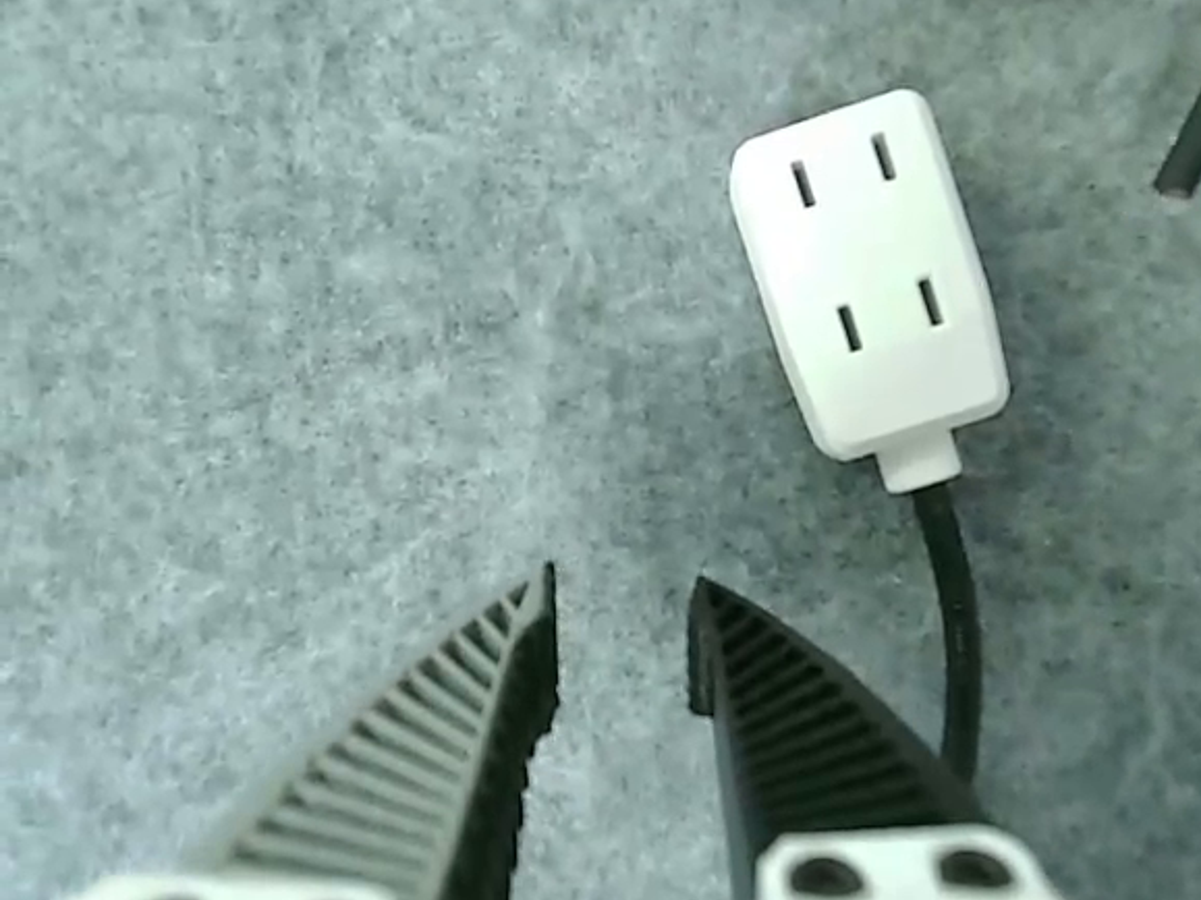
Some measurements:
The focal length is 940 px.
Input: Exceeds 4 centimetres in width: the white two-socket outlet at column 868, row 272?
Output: no
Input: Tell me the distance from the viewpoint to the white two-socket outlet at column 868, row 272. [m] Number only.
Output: 0.123
